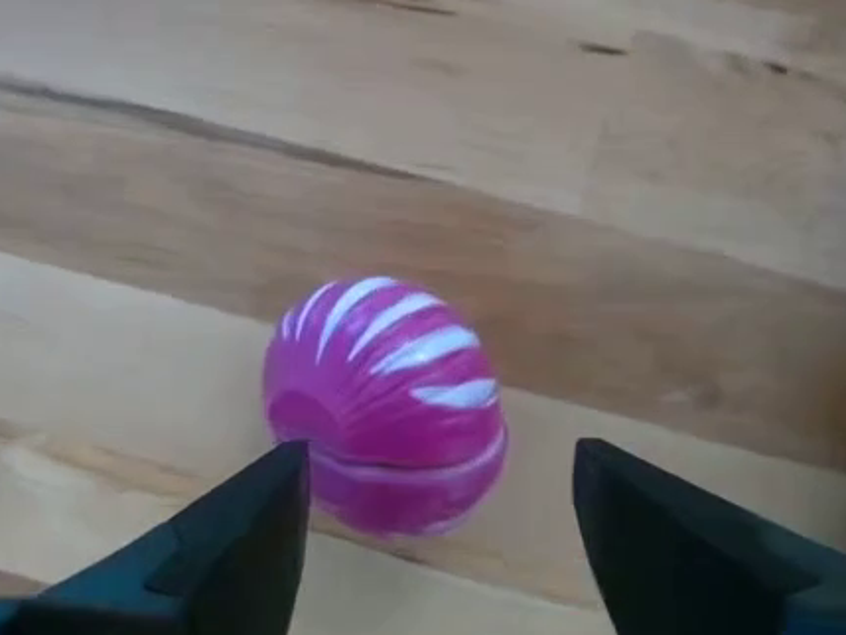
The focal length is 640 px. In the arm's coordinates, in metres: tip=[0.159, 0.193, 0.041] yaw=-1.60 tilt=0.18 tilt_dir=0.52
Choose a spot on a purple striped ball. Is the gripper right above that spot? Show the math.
Purple striped ball: at (387, 403)
Where the gripper would land: (450, 453)
Offset right in the image ≈ -0.012 m
Offset up in the image ≈ 0.009 m
Image right, in the arm's axes = (cos(yaw), sin(yaw)) = (cos(-1.60), sin(-1.60)) = (-0.029, -1.000)
Image up, in the arm's axes = (-sin(yaw), cos(yaw)) = (1.000, -0.029)
Move = offset right × image right + offset up × image up = -0.012 × (-0.029, -1.000) + 0.009 × (1.000, -0.029) = (0.009, 0.012) m
Target = tip + move = (0.159, 0.193) + (0.009, 0.012) = (0.168, 0.205) m
Distance to move = √(0.009² + 0.012²) = 0.015 m
Lined up (within 0.02 m)? 0.015 < 0.02, so yes
